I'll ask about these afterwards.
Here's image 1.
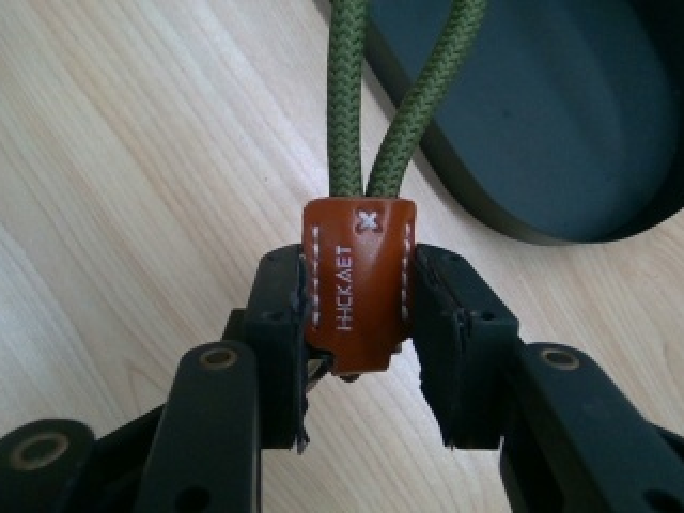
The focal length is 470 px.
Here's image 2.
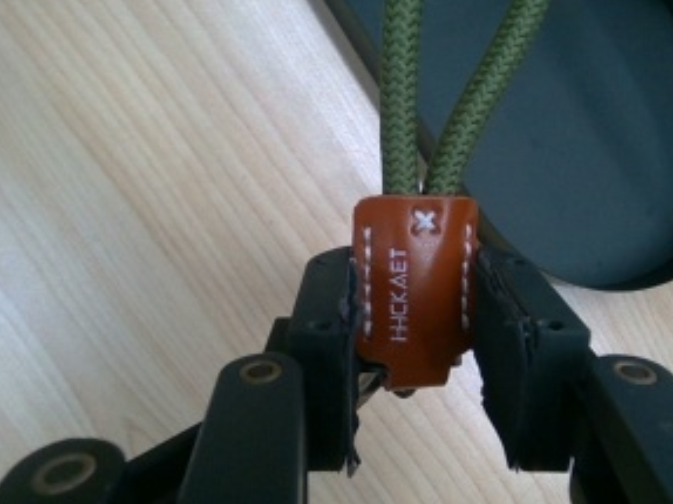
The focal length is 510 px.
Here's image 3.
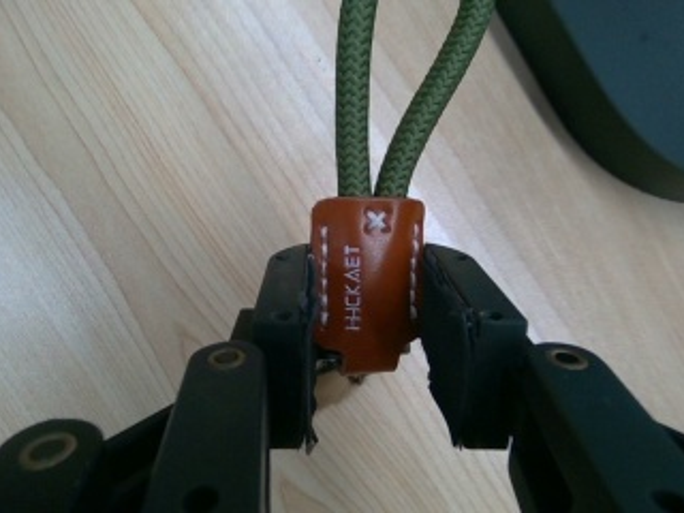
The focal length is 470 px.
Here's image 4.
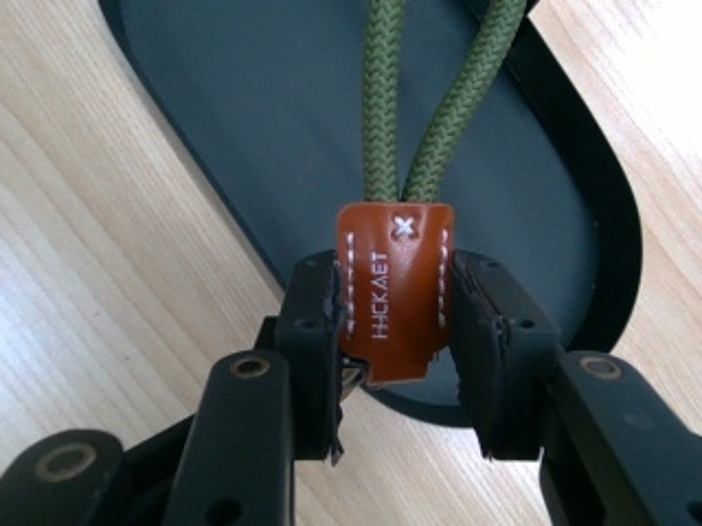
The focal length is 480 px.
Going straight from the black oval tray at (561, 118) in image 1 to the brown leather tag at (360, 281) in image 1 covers 213 mm.
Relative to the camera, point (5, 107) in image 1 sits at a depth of 211 mm.
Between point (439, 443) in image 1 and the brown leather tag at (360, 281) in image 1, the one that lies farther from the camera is point (439, 443) in image 1.
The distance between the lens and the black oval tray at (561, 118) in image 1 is 255 mm.
